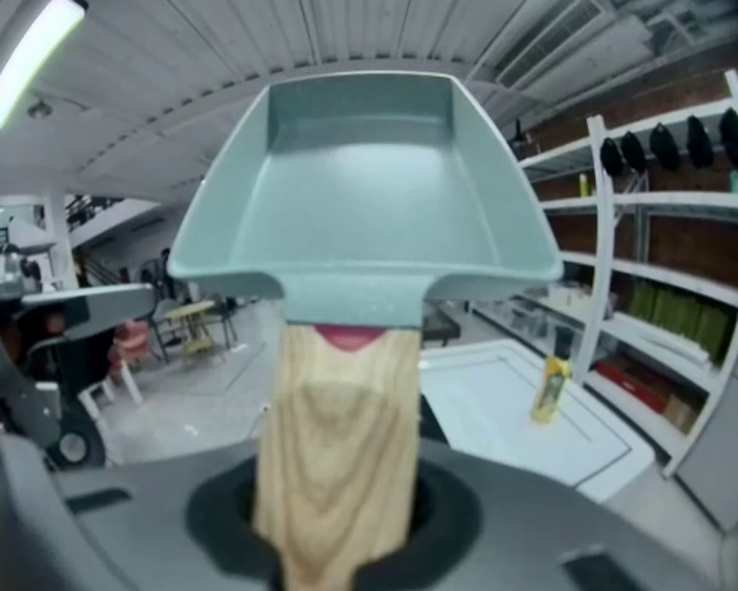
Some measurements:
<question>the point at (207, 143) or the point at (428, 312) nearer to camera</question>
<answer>the point at (428, 312)</answer>
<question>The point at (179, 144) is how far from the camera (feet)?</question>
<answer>7.1 feet</answer>
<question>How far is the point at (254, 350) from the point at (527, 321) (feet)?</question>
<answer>10.5 feet</answer>
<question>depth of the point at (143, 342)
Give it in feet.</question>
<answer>7.0 feet</answer>
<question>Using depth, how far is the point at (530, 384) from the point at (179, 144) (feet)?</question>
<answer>13.5 feet</answer>
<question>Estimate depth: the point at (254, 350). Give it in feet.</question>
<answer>8.8 feet</answer>
